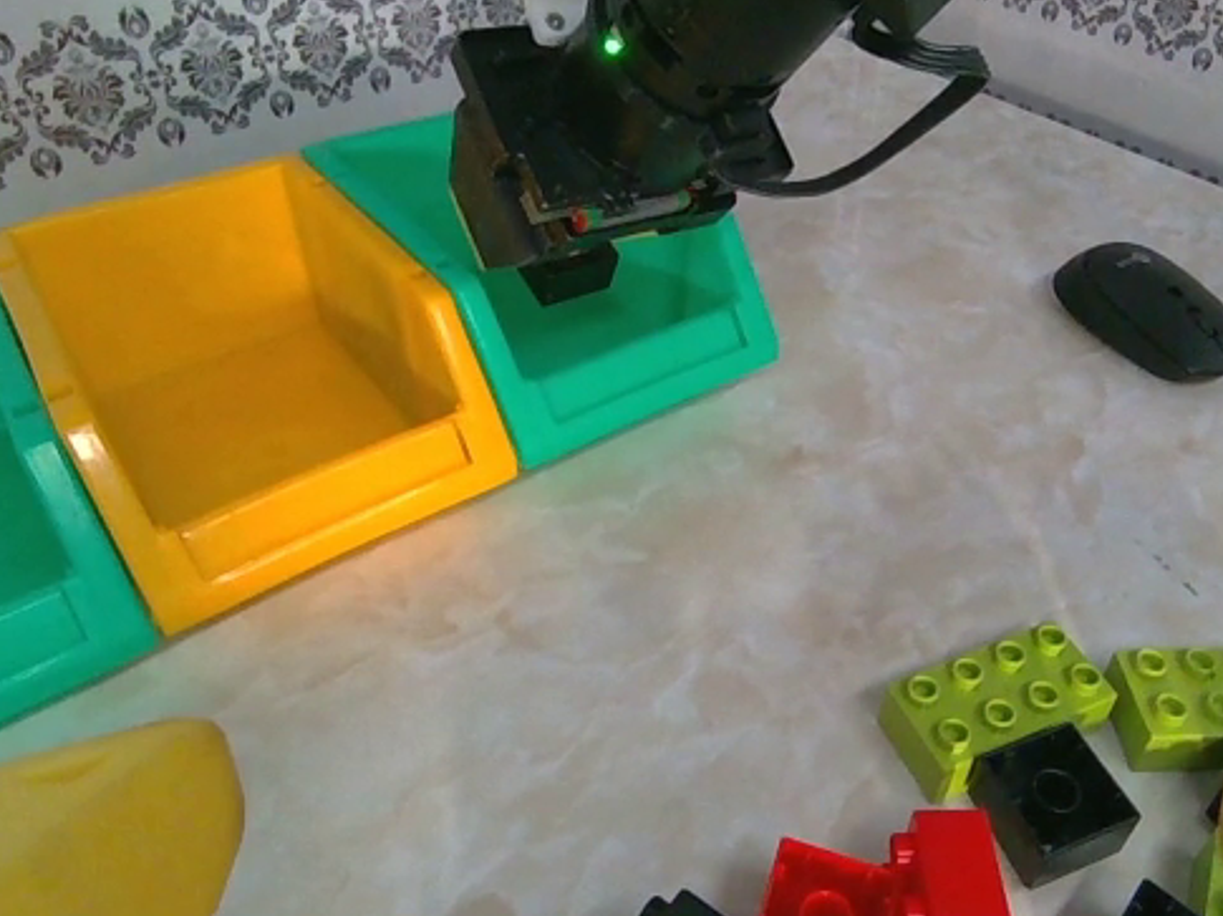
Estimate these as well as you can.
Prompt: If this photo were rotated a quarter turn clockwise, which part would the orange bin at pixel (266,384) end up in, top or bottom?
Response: top

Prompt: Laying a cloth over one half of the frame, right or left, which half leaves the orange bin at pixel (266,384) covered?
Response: left

